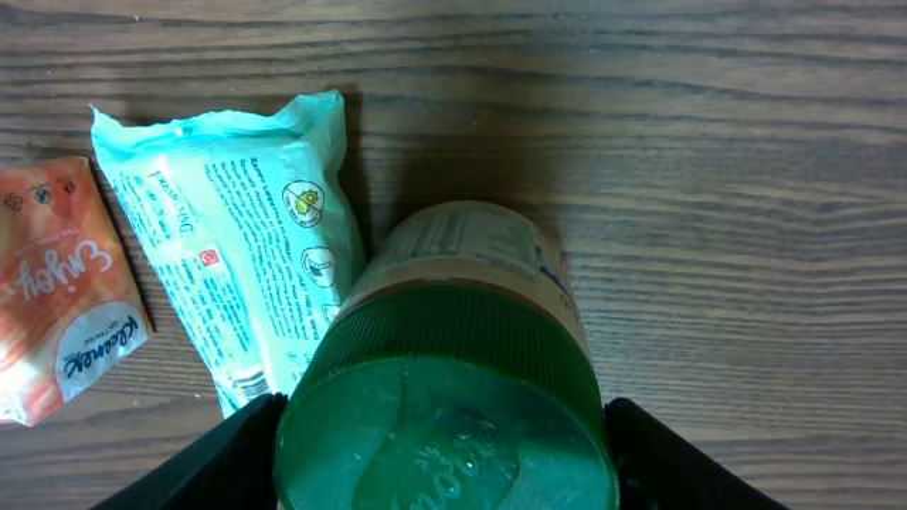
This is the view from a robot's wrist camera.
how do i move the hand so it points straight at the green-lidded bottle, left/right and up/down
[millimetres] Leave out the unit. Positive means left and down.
[+1, -12]

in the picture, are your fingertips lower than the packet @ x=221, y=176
yes

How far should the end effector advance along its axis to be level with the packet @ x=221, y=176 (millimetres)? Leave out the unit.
50

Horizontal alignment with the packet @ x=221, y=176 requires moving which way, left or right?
left

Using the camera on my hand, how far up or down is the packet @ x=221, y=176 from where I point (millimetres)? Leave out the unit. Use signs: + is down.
-38

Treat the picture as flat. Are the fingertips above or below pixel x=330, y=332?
below

